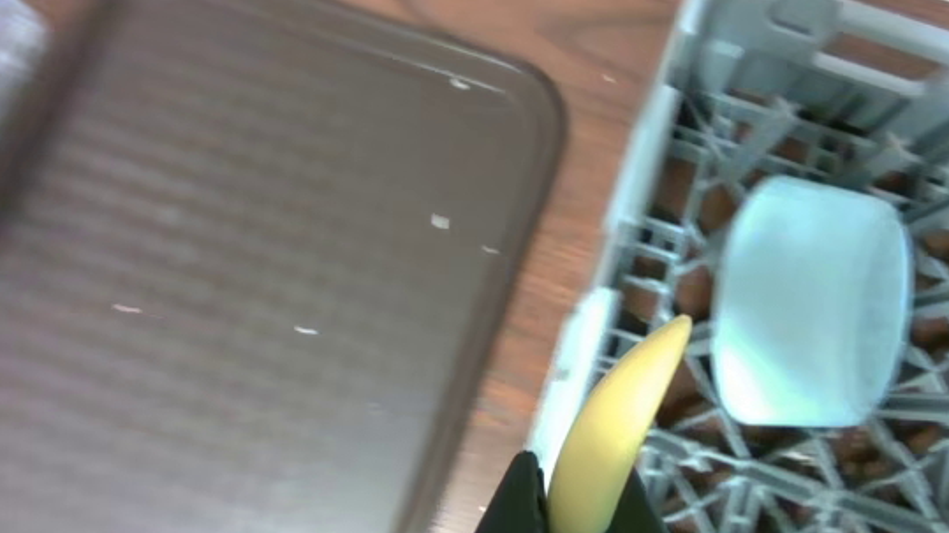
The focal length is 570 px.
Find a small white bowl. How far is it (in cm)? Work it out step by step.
Location: (814, 291)
Endpoints: (794, 425), (829, 187)
Apparent size = sqrt((829 - 794)**2 + (425 - 187)**2) = 241 px
True size ~ 10.1 cm
Depth = focal length * true size / apparent size = 570 * 10.1 / 241 = 23.9 cm
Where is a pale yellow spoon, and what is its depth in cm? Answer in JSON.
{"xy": [615, 417], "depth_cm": 9.1}
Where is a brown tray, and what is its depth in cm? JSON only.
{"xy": [277, 159], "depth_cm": 33.8}
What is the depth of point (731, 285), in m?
0.228
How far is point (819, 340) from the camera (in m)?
0.220
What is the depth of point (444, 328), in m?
0.324
